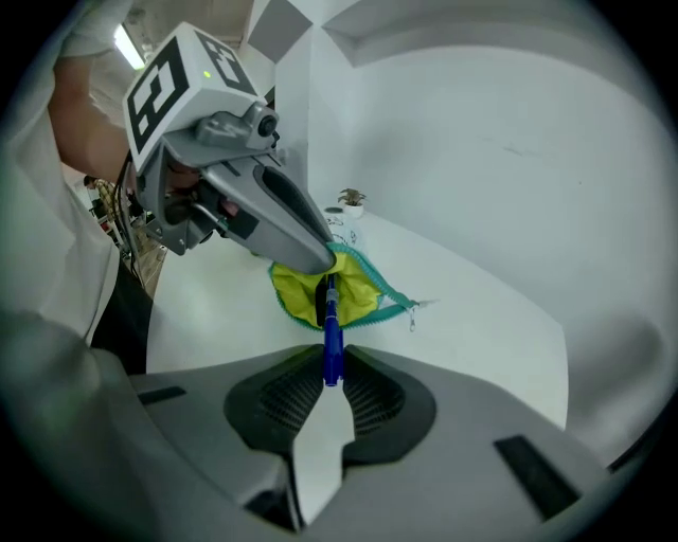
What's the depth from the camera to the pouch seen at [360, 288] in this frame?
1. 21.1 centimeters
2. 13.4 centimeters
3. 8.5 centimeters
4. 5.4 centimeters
2
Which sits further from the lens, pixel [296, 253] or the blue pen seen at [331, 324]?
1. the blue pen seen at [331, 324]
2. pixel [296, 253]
1
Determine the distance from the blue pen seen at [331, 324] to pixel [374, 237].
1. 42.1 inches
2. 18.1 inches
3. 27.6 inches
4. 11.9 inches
4
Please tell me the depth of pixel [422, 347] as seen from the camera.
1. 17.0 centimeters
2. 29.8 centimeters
1
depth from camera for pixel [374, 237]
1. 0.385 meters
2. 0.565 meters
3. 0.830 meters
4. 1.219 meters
1
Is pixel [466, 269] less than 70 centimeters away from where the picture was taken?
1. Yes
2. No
1
